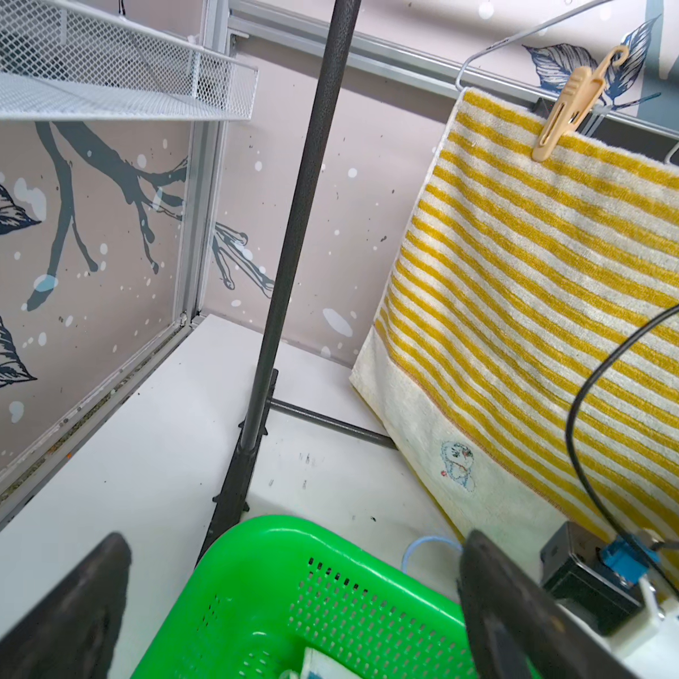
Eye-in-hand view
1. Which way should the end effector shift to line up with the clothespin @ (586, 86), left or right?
Right
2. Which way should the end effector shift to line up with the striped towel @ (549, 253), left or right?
Right
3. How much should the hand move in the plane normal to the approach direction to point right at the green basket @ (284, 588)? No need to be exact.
Left: 1 centimeter, down: 21 centimeters
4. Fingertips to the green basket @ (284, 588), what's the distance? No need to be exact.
Approx. 24 centimeters
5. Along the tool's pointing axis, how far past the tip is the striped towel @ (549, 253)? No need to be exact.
Approx. 23 centimeters
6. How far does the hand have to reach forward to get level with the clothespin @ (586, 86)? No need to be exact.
Approx. 26 centimeters
